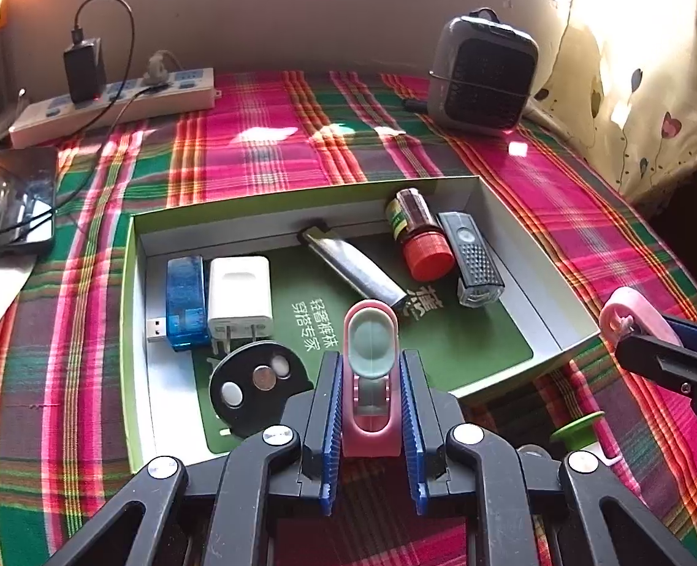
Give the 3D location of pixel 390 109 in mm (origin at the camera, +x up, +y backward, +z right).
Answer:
(203, -409, 48)

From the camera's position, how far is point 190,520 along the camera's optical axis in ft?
0.212

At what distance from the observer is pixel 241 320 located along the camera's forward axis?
178mm

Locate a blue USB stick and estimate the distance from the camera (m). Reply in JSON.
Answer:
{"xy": [183, 294], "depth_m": 0.183}

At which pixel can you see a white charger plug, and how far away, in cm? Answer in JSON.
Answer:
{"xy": [239, 298], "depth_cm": 18.2}

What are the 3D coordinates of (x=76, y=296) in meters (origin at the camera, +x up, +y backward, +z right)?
(-0.011, -0.190, -0.168)

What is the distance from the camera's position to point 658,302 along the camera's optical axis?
256 mm

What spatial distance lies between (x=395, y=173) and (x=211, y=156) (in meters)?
0.158

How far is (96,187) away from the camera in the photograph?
0.840 ft

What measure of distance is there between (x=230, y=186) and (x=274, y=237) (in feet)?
0.232

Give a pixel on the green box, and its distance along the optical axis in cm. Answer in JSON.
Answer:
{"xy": [127, 313], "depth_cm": 15.7}

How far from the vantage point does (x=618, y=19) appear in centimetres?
38.4

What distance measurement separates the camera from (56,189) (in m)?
0.240

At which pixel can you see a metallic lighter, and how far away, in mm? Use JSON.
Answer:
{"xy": [352, 268], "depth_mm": 218}

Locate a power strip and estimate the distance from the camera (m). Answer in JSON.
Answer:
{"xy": [174, 98], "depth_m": 0.332}

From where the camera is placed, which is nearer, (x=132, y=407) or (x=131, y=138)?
(x=132, y=407)

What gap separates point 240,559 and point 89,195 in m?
0.300

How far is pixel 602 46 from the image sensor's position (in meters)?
0.430

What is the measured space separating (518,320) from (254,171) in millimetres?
225

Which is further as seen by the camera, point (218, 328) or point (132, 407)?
point (218, 328)

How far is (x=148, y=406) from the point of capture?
154 millimetres

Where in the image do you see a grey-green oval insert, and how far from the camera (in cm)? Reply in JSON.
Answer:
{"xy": [371, 374], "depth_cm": 11.0}

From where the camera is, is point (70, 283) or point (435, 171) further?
point (435, 171)
